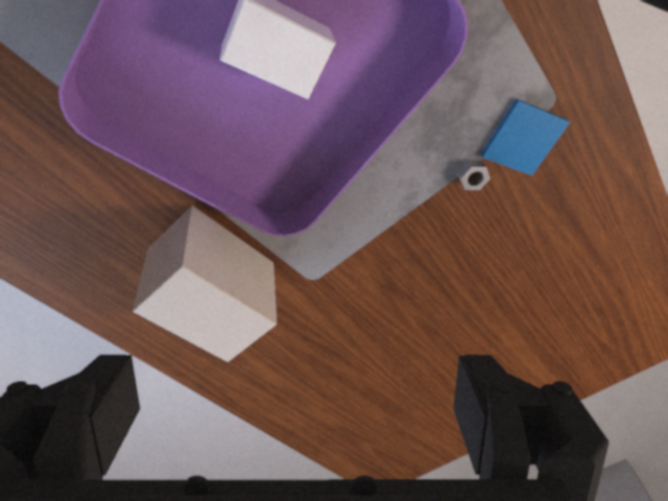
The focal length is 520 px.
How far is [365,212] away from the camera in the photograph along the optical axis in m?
0.528

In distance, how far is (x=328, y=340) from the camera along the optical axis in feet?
2.105

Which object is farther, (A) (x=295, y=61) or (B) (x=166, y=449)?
(B) (x=166, y=449)

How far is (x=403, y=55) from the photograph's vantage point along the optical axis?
43.0 cm

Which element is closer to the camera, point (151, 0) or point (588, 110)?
point (151, 0)

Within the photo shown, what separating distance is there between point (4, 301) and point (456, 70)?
55.63 inches

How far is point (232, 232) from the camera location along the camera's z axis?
1.715ft

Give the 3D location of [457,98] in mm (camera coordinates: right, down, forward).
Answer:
(110, -136, 463)

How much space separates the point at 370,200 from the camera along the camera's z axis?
52.0cm

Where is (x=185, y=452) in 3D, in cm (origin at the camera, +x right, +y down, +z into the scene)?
(-56.0, 76.1, 195.4)

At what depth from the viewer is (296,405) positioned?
0.716 meters

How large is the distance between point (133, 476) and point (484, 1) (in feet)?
6.965

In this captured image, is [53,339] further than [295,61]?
Yes

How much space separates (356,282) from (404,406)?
26.1cm

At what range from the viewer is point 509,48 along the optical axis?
1.447ft

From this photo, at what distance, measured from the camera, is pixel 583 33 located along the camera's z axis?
442 mm

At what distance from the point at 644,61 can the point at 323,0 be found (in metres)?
1.119
